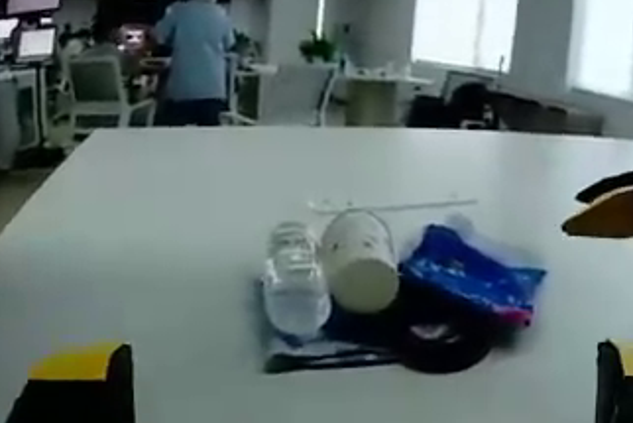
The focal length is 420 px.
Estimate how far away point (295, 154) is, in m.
0.88
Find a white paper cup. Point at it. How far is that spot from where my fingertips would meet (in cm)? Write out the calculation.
Where the fingertips would meet: at (343, 334), depth ≈ 12.4 cm
White paper cup: at (356, 244), depth ≈ 33.2 cm
Forward = object depth - fingertip depth = 33.2 - 12.4 = 20.8 cm
Right of the fingertips ≈ 0.7 cm
Down from the fingertips ≈ 0.6 cm
Distance = sqrt(forward^2 + right^2 + down^2) = sqrt(20.8^2 + 0.7^2 + 0.6^2) = 20.8 cm
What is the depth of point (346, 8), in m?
6.01
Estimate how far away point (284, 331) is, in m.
0.31
